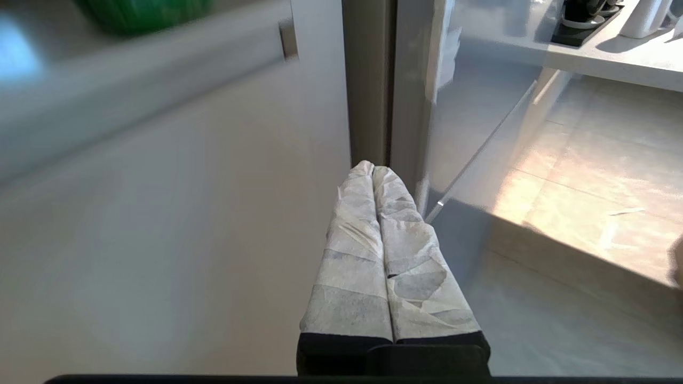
Question: the depth at the surface at <570, 184>? Answer in a sentence.
Answer: In this image, the depth of the surface at <570, 184> is roughly 162 centimetres.

Question: Camera-to-surface at <537, 279> range? Answer in a sentence.
Answer: In this image, the depth of the surface at <537, 279> is roughly 131 centimetres.

Question: Measure how far the surface at <583, 197> and the surface at <570, 184> are from each other. Answer in a sentence.
Answer: The distance from the surface at <583, 197> to the surface at <570, 184> is 9 centimetres.

Question: Who is nearer to the camera, the surface at <247, 43> or the surface at <583, 197>? Answer in a sentence.
Answer: Between the surface at <247, 43> and the surface at <583, 197>, the one closer to the camera is the surface at <247, 43>.

Question: Depth of the surface at <220, 34> from the viewer? Answer in a sentence.
Answer: Seen from the camera, the surface at <220, 34> lies at a depth of 22 centimetres.

Question: Tell me which of the surface at <479, 297> and the surface at <633, 31> is more distant from the lens. Answer in a sentence.
Answer: When the surface at <479, 297> and the surface at <633, 31> are compared by camera distance, the farther is the surface at <479, 297>.

Question: What distance is there between the surface at <479, 297> and the surface at <633, 31>? Answer in a sentence.
Answer: Taking depth into account, the surface at <479, 297> and the surface at <633, 31> are 93 centimetres apart.

